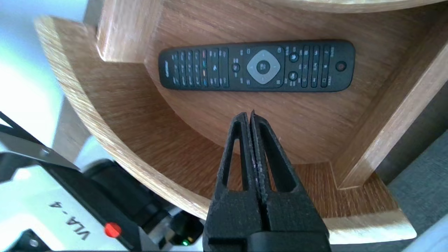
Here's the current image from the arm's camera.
Q1. How far back from the lens is the black remote control?
A1. 21.5 cm

Q2. Can I get the width of the black remote control?
A2. 4.8 cm

Q3. What is the length of the black remote control at its widest or tallest, whichever is longer?
A3. 21.1 cm

